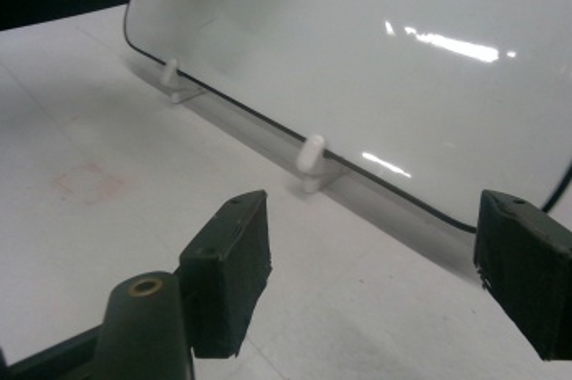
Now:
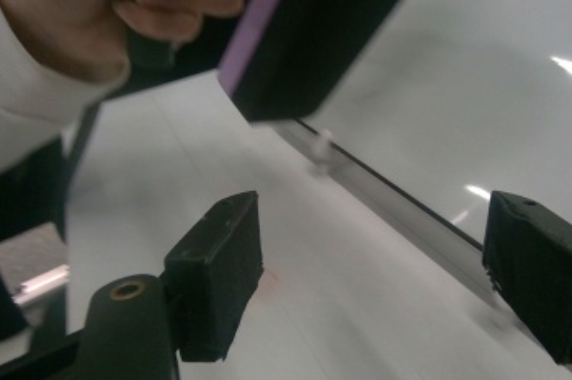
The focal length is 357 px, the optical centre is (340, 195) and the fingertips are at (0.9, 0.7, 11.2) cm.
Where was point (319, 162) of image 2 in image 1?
[167, 90]
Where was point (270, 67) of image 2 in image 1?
out of view
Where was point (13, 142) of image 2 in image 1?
out of view
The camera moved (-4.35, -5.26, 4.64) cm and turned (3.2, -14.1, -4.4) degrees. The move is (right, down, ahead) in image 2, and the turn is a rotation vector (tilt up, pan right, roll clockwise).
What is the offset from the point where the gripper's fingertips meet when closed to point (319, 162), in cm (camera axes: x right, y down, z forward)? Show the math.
Same point in image 1: (167, 90)
Lens distortion: small
Corrected for the turn = (167, 90) rotated by (-3.2, 14.1, 4.4) degrees = (274, 110)
Shift in y = 110 - 162 = -52 px
Pixels from centre = 110 - 195 = -85 px
Depth = (focal length * move down - pixels from centre * move ahead) / shift = (357 * (-5.26) - (-85) * 4.64) / (-52) = (-1877.82 - (-394.4)) / (-52) = -1483.42 / (-52) = 28.5 cm
Right of the camera = (x - centre x) * depth / focal length = (319 - 340) * 28.5 / 357 = -1.7 cm
Down from the camera = (y - centre y) * depth / focal length = (162 - 195) * 28.5 / 357 = -2.6 cm
From the fingertips = (right, down, depth) - fingertips = (-1.7, -2.6, 28.5) - (0.9, 0.7, 11.2) = (-2.6, -3.3, 17.3) cm
Between the fingers? no
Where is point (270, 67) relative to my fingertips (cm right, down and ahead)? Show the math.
Same point in image 1: out of view, so can't triangulate
Estimated depth ≈ 14.5 cm
Right of the camera = (x - centre x) * depth / focal length = (270 - 340) * 14.5 / 357 = -2.8 cm
Down from the camera = (y - centre y) * depth / focal length = (67 - 195) * 14.5 / 357 = -5.2 cm
From the fingertips = (right, down, depth) - fingertips = (-2.8, -5.2, 14.5) - (0.9, 0.7, 11.2) = (-3.7, -5.9, 3.3) cm
Between the fingers? no
